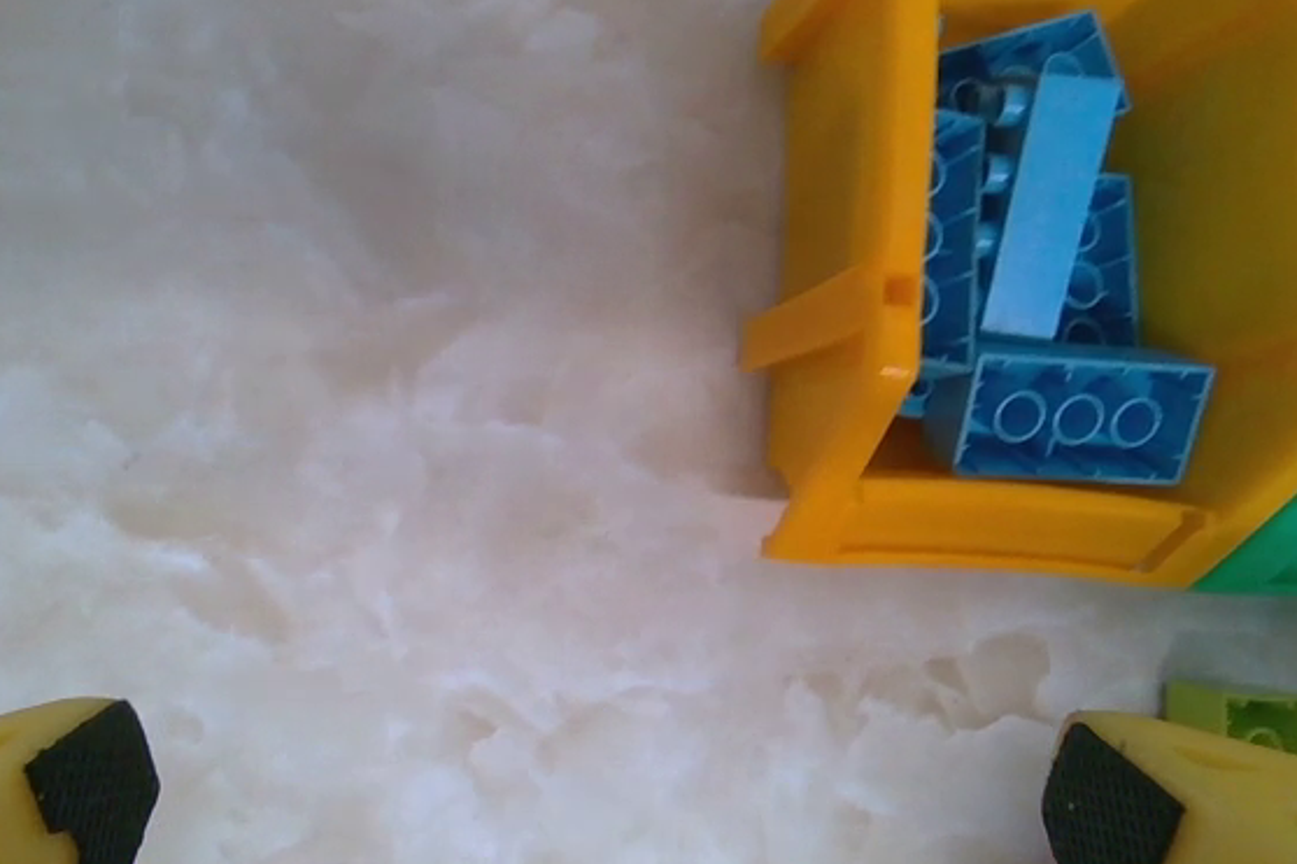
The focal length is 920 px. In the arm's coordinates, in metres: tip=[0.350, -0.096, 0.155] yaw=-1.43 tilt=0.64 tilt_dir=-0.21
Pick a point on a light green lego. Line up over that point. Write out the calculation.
Light green lego: at (1267, 718)
Where the gripper would land: (450, 629)
Error right in the picture ≈ 0.230 m
Error up in the picture ≈ -0.025 m
Picture right, in the arm's axes = (cos(yaw), sin(yaw)) = (cos(-1.43), sin(-1.43)) = (0.140, -0.990)
Picture up, in the arm's axes = (-sin(yaw), cos(yaw)) = (0.990, 0.140)
Move = error right * picture right + error up * picture up = 0.230 * (0.140, -0.990) + (-0.025) * (0.990, 0.140) = (0.007, -0.231) m
Target = tip + move = (0.350, -0.096) + (0.007, -0.231) = (0.357, -0.327) m
Length of the move = sqrt(0.007^2 + (-0.231)^2) = 0.231 m
Lined up to begin with (within 0.02 m)? 0.231 >= 0.02, so no
